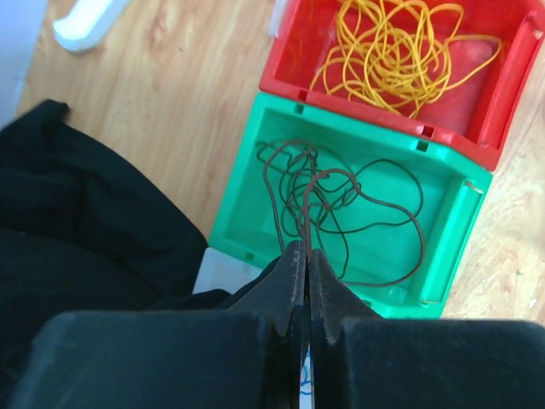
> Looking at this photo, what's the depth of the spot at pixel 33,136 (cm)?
39.2 centimetres
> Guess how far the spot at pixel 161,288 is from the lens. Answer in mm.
345 millimetres
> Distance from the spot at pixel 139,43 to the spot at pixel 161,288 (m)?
0.253 metres
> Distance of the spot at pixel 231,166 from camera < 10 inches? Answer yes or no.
no
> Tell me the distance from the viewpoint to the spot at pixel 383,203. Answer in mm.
308 millimetres
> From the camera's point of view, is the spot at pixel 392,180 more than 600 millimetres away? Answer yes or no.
no
